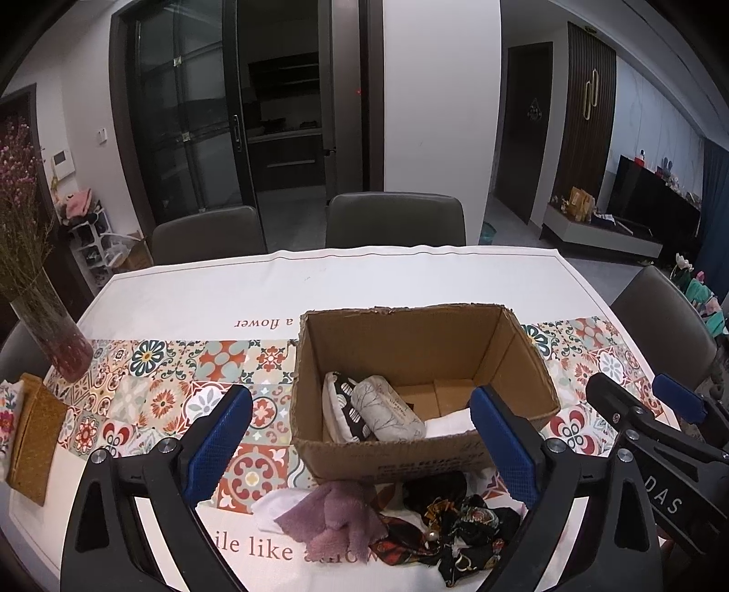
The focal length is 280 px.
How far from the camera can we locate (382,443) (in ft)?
0.618

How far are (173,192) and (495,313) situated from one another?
1.919m

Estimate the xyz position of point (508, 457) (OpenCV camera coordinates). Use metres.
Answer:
(0.048, 0.048, 0.073)

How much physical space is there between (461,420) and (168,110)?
193.4 cm

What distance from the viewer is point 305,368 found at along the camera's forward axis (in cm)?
26.9

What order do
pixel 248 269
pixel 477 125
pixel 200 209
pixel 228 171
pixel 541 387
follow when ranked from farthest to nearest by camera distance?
pixel 200 209 > pixel 228 171 > pixel 477 125 > pixel 248 269 > pixel 541 387

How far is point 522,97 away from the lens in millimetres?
2117

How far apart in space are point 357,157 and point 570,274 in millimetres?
1246

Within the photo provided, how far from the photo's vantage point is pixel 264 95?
2644 mm

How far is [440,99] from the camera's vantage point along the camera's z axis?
1.039 meters

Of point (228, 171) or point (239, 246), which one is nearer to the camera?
point (239, 246)

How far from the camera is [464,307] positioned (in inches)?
11.90

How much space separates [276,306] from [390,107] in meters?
1.147

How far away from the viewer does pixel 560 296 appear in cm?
55.1

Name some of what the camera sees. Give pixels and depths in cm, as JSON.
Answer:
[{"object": "dark floral scarf", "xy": [460, 524], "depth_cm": 21.8}, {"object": "grey pouch", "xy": [387, 408], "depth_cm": 29.8}, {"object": "purple cloth", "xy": [340, 519], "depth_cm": 21.9}, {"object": "black-and-white patterned pouch", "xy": [340, 410], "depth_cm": 29.9}, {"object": "white cloth", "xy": [451, 424], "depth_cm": 32.7}, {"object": "open cardboard box", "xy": [424, 460], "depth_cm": 22.4}]

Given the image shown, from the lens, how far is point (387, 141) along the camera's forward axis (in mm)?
1207

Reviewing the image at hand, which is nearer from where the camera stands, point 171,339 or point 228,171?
point 171,339

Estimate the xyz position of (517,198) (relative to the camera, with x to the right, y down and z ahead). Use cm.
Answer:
(182.4, -130.8, 272.9)
